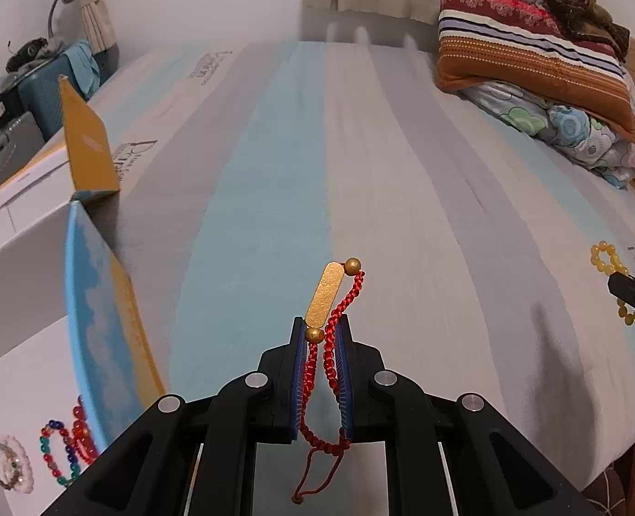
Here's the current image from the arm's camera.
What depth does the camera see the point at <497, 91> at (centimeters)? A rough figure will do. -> 58 cm or so.
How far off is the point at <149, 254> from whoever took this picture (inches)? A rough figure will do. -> It's 11 in away.
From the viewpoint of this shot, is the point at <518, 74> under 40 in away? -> Yes
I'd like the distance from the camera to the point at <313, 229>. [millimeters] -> Somewhere near 306 mm.
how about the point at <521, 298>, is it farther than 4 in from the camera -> Yes
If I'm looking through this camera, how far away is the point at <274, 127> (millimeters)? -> The camera is 464 mm from the point at <274, 127>.
